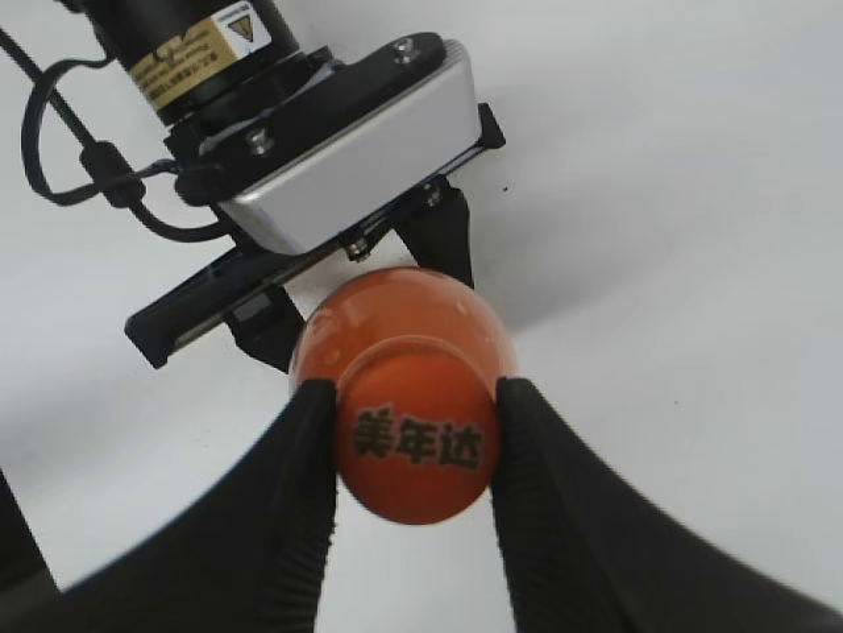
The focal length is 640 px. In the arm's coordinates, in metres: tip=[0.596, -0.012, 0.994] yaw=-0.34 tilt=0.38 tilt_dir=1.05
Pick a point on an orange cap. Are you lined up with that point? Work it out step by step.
Orange cap: at (415, 442)
Where the gripper would land: (418, 429)
Offset right in the picture ≈ -0.002 m
Offset up in the picture ≈ 0.003 m
Picture right, in the arm's axes = (cos(yaw), sin(yaw)) = (cos(-0.34), sin(-0.34)) = (0.943, -0.333)
Picture up, in the arm's axes = (-sin(yaw), cos(yaw)) = (0.333, 0.943)
Move = offset right × picture right + offset up × picture up = -0.002 × (0.943, -0.333) + 0.003 × (0.333, 0.943) = (-0.001, 0.003) m
Goal = tip + move = (0.596, -0.012) + (-0.001, 0.003) = (0.595, -0.009) m
Distance to move = √((-0.001)² + 0.003²) = 0.003 m
Lined up (within 0.02 m)? 0.003 < 0.02, so yes
